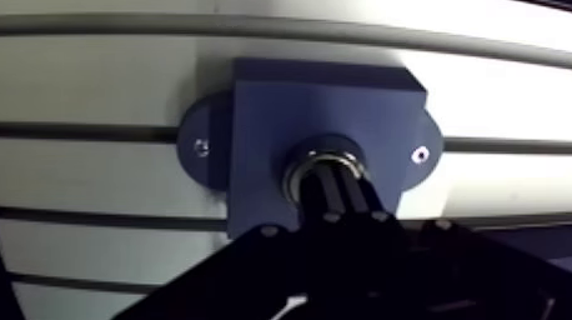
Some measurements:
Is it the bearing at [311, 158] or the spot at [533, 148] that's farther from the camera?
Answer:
spot at [533, 148]
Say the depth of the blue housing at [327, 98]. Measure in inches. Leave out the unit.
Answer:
7.0
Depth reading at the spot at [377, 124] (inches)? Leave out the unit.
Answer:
7.3
